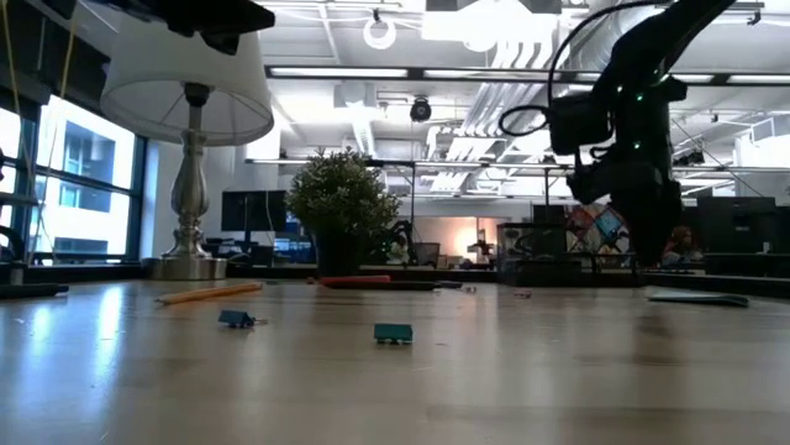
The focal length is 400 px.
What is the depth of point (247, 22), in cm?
38.0
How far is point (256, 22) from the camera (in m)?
0.382
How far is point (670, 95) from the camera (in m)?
0.476
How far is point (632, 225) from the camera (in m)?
0.455
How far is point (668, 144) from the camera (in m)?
0.463
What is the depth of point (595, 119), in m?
0.496
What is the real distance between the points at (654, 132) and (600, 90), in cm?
8.1
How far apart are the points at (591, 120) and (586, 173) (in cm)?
7.0
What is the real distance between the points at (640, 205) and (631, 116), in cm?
11.1
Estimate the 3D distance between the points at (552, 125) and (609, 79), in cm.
8.0
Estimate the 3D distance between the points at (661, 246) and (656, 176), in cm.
12.0
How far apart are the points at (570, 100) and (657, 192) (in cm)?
17.1
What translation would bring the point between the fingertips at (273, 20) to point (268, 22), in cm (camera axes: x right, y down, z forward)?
-0.4, 0.4, -0.4
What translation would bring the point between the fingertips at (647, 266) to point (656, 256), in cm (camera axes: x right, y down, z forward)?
1.4, -1.1, 0.7
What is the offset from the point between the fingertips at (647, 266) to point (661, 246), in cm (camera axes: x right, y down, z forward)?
2.0, -2.2, 0.6
